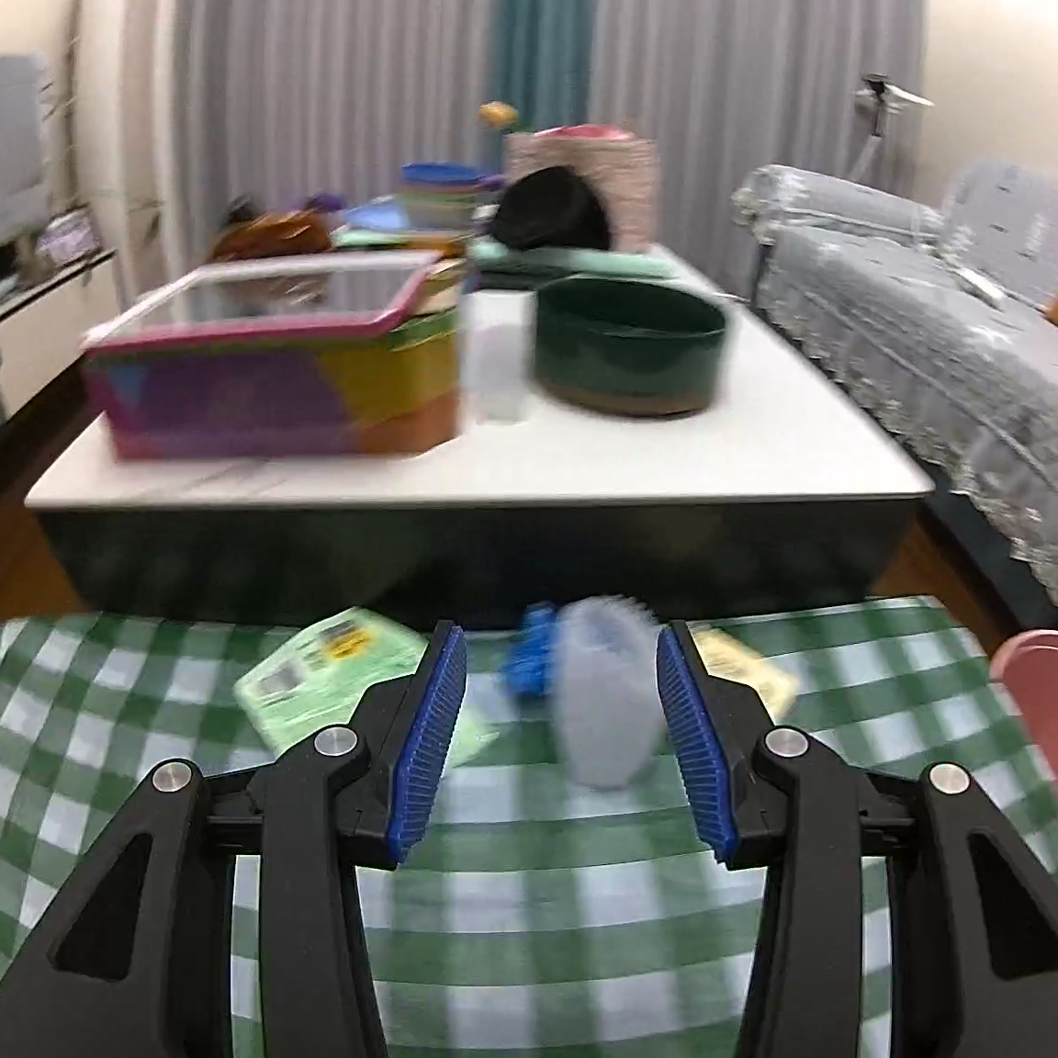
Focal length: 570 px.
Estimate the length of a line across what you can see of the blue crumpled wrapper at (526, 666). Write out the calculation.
Real span ~ 5.6 cm
Edge pixels: (521, 702), (537, 604)
Span in pixels = sqrt((537 - 521)**2 + (702 - 604)**2) = 99 px
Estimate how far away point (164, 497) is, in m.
0.260
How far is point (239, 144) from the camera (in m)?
1.555
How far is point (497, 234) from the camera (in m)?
0.635
